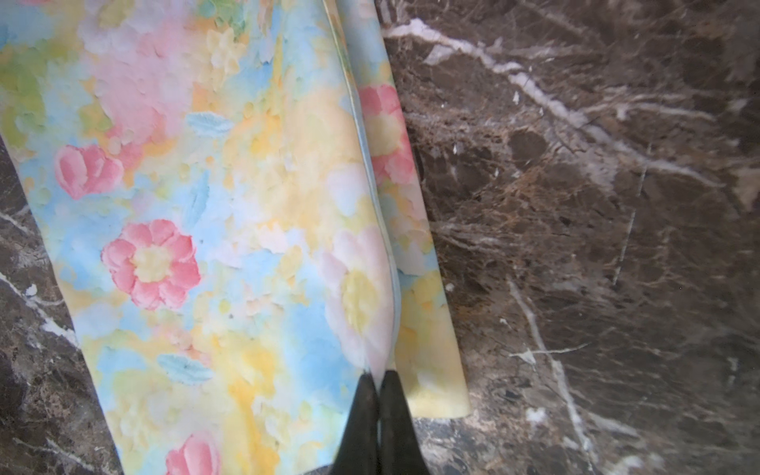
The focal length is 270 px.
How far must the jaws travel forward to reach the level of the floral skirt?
8.2cm

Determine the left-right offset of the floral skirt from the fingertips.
left by 8.7cm

